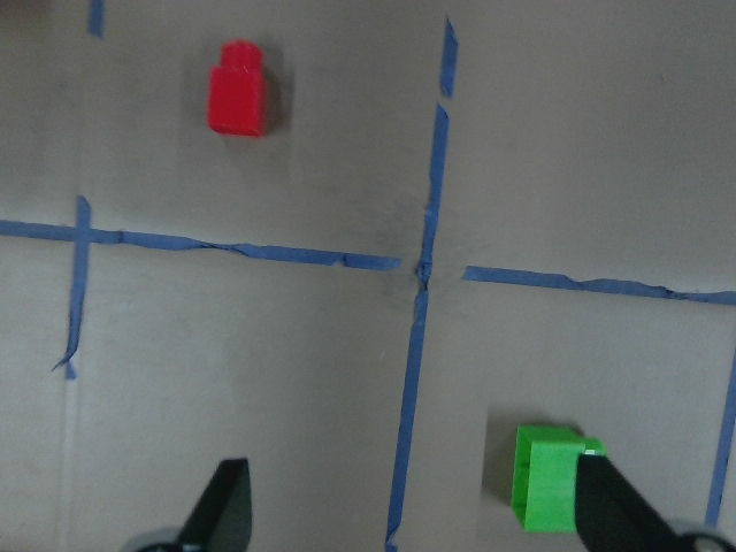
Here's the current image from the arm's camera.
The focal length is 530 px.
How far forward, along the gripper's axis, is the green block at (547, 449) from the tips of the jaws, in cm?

19.1cm

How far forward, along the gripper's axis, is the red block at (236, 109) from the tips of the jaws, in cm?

18.5cm

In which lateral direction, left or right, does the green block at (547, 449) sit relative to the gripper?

Right

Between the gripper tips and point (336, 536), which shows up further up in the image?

The gripper tips

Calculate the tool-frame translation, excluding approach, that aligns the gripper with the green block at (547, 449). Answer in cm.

Right by 10.6cm; down by 7.6cm

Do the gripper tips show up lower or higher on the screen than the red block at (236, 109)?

Lower

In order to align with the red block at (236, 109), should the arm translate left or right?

Left

